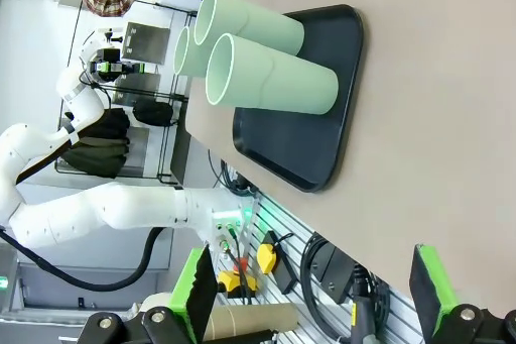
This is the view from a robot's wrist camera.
From where this photo was taken, how far away is the tray? A rough figure will do. Spell it out.
Fifty-five centimetres.
From where this photo was taken, how far away is the placed cup @ <249, 75>? A rough figure will do. Spell it out.
Forty centimetres.
What would you say the width of the placed cup @ <249, 75> is? A rough figure will do. Spell it out.
Seven centimetres.
How long is it, the placed cup @ <249, 75>? A rough figure will do. Spell it out.
Seventeen centimetres.
